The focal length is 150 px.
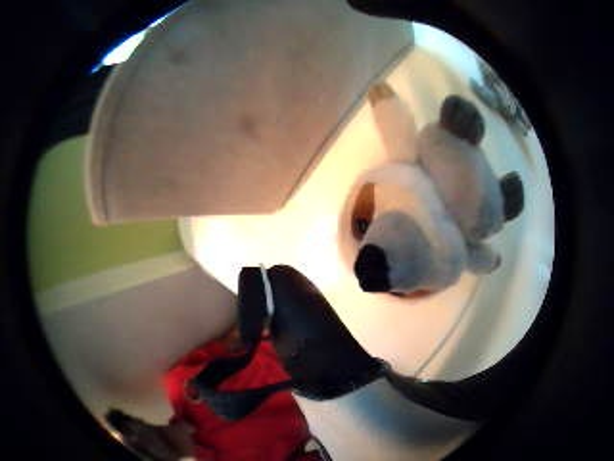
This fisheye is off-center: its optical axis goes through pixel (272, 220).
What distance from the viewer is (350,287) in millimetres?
136

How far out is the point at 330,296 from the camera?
149 millimetres

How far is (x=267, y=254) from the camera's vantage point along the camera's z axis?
0.20 metres

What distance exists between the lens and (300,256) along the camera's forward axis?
0.17 m

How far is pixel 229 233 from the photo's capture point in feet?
0.78

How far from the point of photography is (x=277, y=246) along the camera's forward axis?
0.18 metres

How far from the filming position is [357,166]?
0.389 ft

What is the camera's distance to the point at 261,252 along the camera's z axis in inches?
7.94
